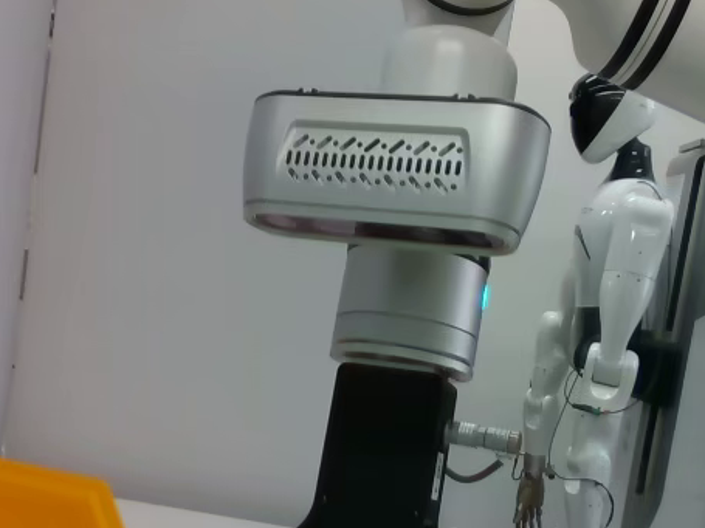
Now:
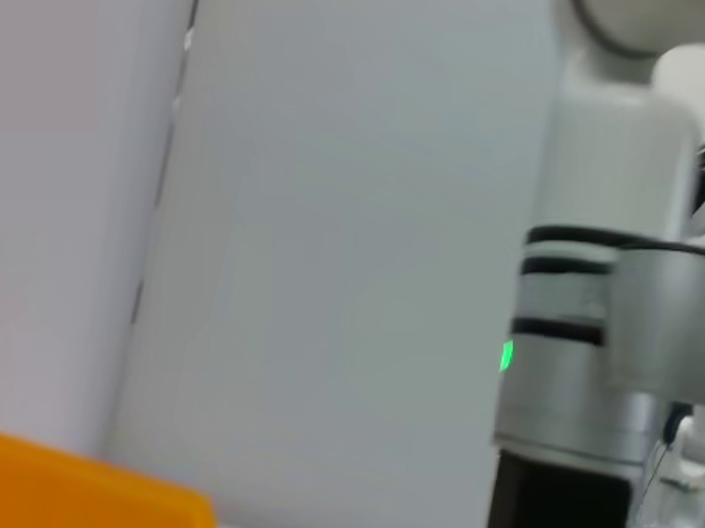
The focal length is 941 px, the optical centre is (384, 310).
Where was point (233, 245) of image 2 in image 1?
[121, 208]
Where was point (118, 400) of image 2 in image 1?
[12, 378]
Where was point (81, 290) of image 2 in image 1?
out of view
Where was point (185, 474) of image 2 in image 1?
[91, 449]
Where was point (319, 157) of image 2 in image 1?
[205, 109]
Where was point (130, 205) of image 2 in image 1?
[5, 172]
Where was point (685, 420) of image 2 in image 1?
[594, 346]
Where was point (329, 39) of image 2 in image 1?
out of view
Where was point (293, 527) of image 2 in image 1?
[209, 493]
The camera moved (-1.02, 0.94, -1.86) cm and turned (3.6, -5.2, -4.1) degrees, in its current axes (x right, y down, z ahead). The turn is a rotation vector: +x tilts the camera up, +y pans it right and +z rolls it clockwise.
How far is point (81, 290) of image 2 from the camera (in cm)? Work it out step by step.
Same point in image 1: out of view, so can't triangulate
Depth by eye ~ 79.0 cm
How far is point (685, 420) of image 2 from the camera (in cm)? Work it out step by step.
Same point in image 1: (594, 346)
Lens distortion: small
Corrected for the turn = (594, 346) rotated by (-3.6, 5.2, 4.1) degrees = (682, 426)
Shift in y = 426 - 420 = 6 px, too small to triangulate
Depth by eye ~ 190.4 cm
